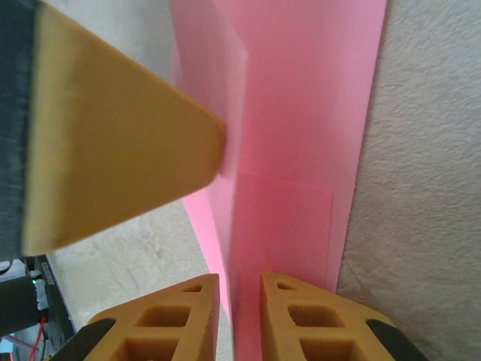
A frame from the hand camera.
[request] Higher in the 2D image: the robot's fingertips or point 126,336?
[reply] The robot's fingertips are higher in the 2D image.
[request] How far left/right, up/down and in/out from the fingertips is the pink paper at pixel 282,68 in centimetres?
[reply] 1.3 centimetres to the right, 6.2 centimetres up and 2.9 centimetres forward in the gripper frame.
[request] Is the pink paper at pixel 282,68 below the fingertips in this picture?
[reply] No.
